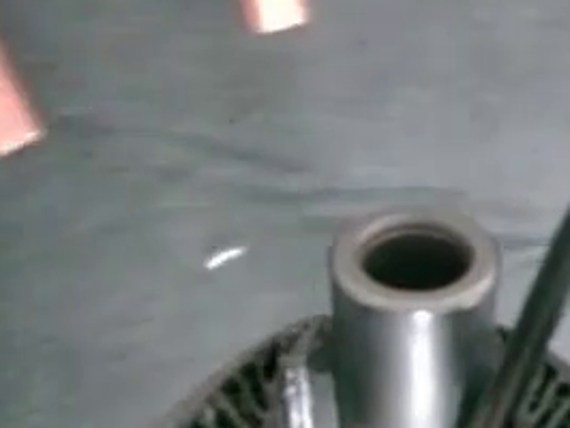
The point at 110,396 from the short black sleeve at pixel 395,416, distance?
13.1 centimeters.
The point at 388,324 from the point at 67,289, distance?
13.6 centimeters.
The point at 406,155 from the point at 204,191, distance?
4.5 centimeters.
